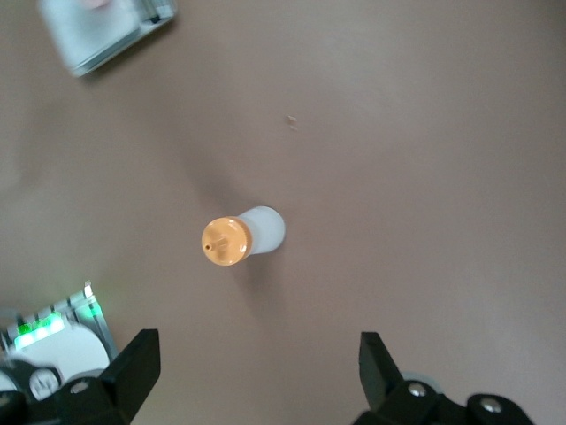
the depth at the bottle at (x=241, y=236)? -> 14.7 inches
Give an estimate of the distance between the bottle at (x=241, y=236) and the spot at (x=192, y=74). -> 12.7 inches
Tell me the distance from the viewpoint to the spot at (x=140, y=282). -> 22.8 inches
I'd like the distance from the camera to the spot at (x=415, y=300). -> 19.0 inches
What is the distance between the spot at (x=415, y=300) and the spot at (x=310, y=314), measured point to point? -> 6.0 inches
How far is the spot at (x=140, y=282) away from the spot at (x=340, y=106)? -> 17.1 inches
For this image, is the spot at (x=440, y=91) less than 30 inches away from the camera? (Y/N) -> Y
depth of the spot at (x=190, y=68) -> 21.7 inches
